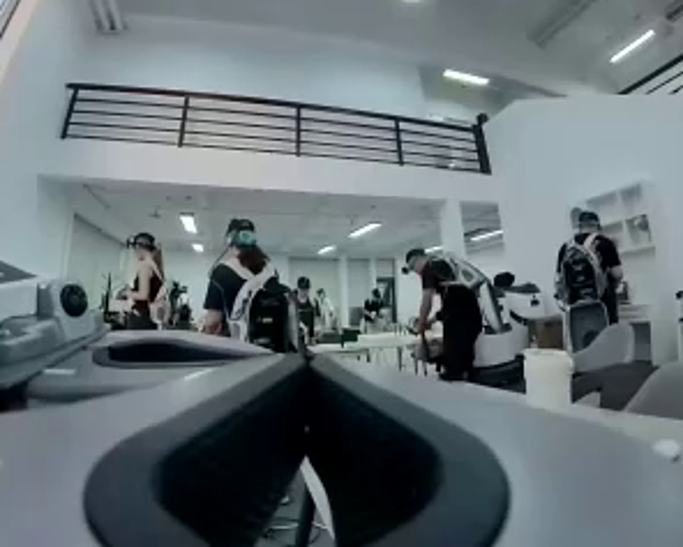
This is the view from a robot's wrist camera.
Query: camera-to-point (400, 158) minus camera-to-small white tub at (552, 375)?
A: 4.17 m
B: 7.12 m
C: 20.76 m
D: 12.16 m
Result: A
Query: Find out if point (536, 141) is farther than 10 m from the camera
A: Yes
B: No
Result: B
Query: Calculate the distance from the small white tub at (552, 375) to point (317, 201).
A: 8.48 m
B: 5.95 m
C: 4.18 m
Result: C
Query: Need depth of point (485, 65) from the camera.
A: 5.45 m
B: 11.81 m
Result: A
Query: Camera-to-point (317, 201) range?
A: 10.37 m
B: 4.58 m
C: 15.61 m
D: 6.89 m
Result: B
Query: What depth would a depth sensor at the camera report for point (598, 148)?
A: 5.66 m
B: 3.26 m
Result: B
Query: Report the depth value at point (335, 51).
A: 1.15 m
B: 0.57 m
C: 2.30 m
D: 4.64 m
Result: D
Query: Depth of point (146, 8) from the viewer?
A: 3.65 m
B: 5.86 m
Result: A
